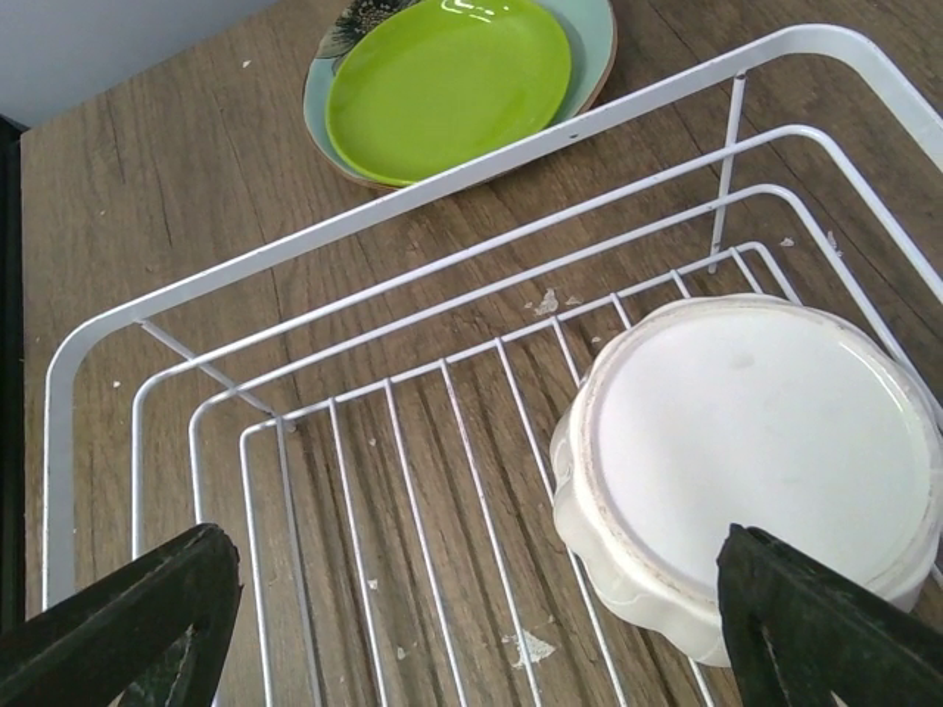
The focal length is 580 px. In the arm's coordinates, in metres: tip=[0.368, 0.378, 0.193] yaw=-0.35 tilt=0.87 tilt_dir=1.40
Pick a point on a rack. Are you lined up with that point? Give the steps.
Rack: pixel (523, 644)
Going straight down, the gripper lands at: (558, 590)
Offset right in the picture ≈ -0.014 m
Offset up in the picture ≈ -0.021 m
Picture right, in the arm's axes = (cos(yaw), sin(yaw)) = (cos(-0.35), sin(-0.35)) = (0.939, -0.343)
Picture up, in the arm's axes = (-sin(yaw), cos(yaw)) = (0.343, 0.939)
Move = offset right · picture right + offset up · picture up = -0.014 · (0.939, -0.343) + (-0.021) · (0.343, 0.939) = (-0.020, -0.015) m
Goal = tip + move = (0.368, 0.378) + (-0.020, -0.015) = (0.348, 0.363) m
Distance to move = √((-0.020)² + (-0.015)²) = 0.025 m
Lined up (within 0.02 m)? 0.025 ≥ 0.02, so no
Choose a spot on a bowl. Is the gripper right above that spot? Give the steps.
Bowl: pixel (752, 442)
Going straight down, the gripper lands at: (558, 590)
Offset right in the picture ≈ 0.073 m
Offset up in the picture ≈ 0.045 m
Picture right, in the arm's axes = (cos(yaw), sin(yaw)) = (cos(-0.35), sin(-0.35)) = (0.939, -0.343)
Picture up, in the arm's axes = (-sin(yaw), cos(yaw)) = (0.343, 0.939)
Move = offset right · picture right + offset up · picture up = 0.073 · (0.939, -0.343) + 0.045 · (0.343, 0.939) = (0.084, 0.017) m
Goal = tip + move = (0.368, 0.378) + (0.084, 0.017) = (0.452, 0.395) m
Distance to move = √(0.084² + 0.017²) = 0.086 m
Lined up (within 0.02 m)? 0.086 ≥ 0.02, so no
